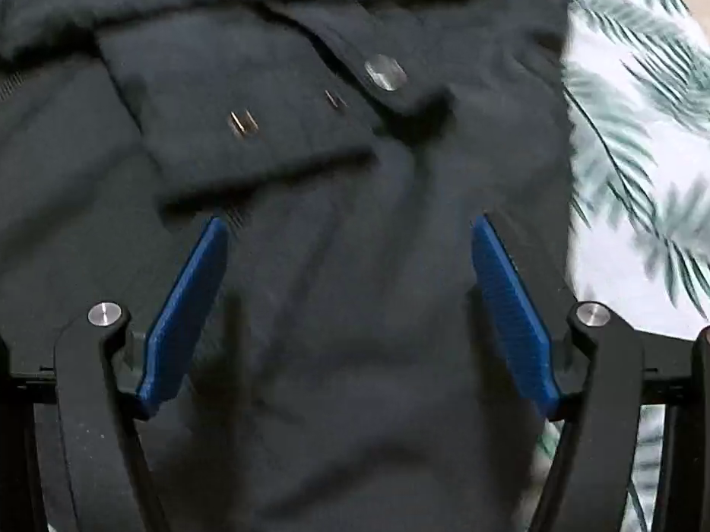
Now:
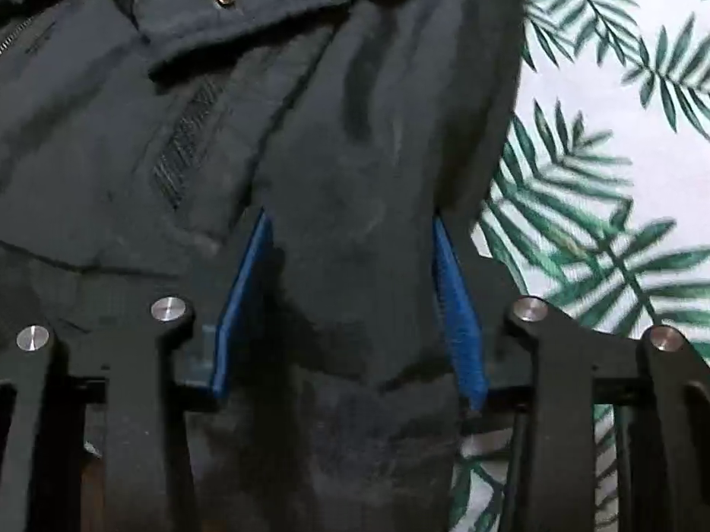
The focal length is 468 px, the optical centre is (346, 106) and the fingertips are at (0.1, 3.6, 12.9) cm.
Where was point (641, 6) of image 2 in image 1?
[656, 161]
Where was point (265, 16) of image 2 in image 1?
[290, 155]
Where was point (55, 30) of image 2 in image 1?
[46, 104]
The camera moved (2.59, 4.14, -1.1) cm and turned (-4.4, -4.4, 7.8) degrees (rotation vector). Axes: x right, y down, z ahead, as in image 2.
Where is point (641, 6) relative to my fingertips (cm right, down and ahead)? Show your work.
Match in image 1: (656, 161)
Lens distortion: too large to triangulate
Depth ≈ 20.0 cm
Right of the camera ≈ 15.1 cm
Down from the camera ≈ -5.1 cm
Offset = (right, down, depth) - fingertips = (15.1, -5.1, 20.0) - (0.1, 3.6, 12.9) = (15.0, -8.7, 7.1) cm
If I closed now, would that point be between the fingertips? no
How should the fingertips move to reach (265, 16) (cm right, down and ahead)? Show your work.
Match in image 1: (290, 155)
Lens distortion: small
Without the rotation = (290, 155) rotated by (4.4, 4.4, -7.8) degrees = (331, 123)
Parallax in y = 123 - 16 = 107 px
Pixels from centre = 123 - 106 = 17 px
Depth = (focal length * move down - pixels from centre * move ahead) / parallax = (468 * 4.14 - 17 * (-1.1)) / 107 = (1937.52 - (-18.7)) / 107 = 1956.22 / 107 = 18.3 cm
Right of the camera = (x - centre x) * depth / focal length = (265 - 346) * 18.3 / 468 = -3.2 cm
Down from the camera = (y - centre y) * depth / focal length = (16 - 106) * 18.3 / 468 = -3.5 cm
Offset = (right, down, depth) - fingertips = (-3.2, -3.5, 18.3) - (0.1, 3.6, 12.9) = (-3.3, -7.1, 5.4) cm
If I closed now, would that point be between the fingertips? no
